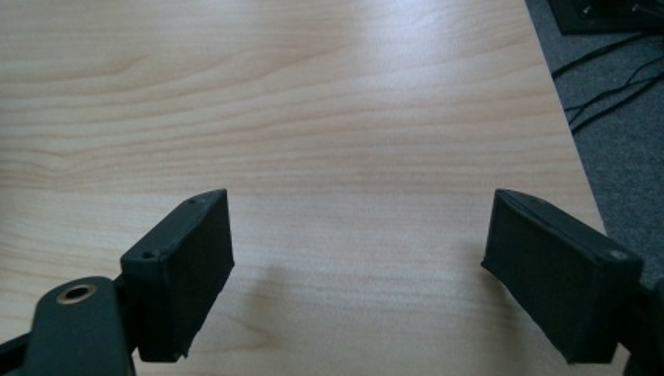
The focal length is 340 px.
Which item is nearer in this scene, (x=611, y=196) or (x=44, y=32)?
(x=44, y=32)

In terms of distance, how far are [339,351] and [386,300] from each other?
0.021 metres

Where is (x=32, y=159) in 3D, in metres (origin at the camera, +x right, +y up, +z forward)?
(-0.137, 0.013, 0.154)

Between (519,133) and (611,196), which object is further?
(611,196)

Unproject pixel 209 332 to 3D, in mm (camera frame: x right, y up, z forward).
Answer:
(-38, -46, 106)

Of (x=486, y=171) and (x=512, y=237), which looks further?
(x=486, y=171)

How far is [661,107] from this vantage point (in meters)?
1.030

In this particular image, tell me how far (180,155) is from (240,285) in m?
0.066

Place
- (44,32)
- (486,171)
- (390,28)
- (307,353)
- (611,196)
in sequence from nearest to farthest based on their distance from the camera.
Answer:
1. (307,353)
2. (486,171)
3. (390,28)
4. (44,32)
5. (611,196)

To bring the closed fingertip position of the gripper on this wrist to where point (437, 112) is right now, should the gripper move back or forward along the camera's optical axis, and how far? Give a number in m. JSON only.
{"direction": "forward", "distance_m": 0.029}

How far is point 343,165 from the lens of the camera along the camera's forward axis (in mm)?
133

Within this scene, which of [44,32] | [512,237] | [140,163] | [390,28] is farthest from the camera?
[44,32]

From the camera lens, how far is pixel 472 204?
0.118m

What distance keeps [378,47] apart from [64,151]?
6.06 inches

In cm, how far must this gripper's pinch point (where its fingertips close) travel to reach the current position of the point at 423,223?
2.4

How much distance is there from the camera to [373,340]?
0.328 ft

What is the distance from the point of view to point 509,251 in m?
0.081

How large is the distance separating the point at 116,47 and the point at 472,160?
19.9 cm

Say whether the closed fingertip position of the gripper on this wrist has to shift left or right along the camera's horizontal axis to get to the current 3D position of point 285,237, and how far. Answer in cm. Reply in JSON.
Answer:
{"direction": "left", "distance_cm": 2.5}

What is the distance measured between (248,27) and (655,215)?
1.121 metres

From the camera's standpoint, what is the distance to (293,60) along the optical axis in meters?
0.168

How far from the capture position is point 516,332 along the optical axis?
97 mm

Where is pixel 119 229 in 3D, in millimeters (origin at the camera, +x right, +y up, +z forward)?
(-81, -16, 130)

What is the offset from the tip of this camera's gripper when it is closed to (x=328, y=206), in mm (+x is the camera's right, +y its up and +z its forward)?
(-10, 0, 12)

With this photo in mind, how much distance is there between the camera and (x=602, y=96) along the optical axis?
3.533ft

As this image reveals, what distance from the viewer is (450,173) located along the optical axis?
0.413 ft

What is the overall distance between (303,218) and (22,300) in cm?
10.3
